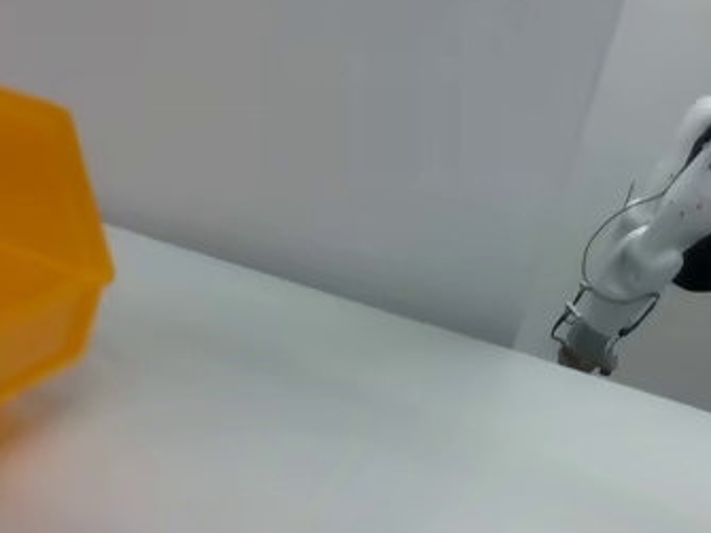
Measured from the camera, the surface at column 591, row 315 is 81 in away.
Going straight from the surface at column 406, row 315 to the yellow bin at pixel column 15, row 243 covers 15 in.
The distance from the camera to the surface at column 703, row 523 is 24 in.
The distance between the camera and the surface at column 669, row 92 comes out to 97 in.
